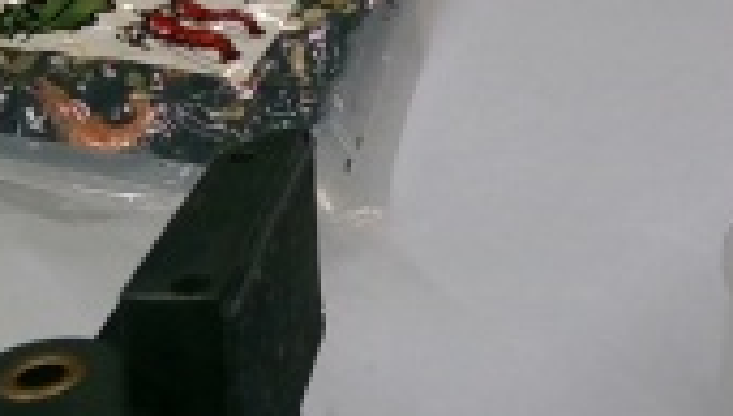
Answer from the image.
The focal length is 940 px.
The surface at (705,328) sits 200 mm from the camera.
As the crow flies, the surface at (705,328) to the surface at (357,276) is 78 mm.
From where the picture was taken, the surface at (357,276) is about 218 mm away.
Along the optical axis, the surface at (430,122) lies beyond the surface at (460,375) by 69 mm.
The distance between the lens and the surface at (550,152) is 250 mm.
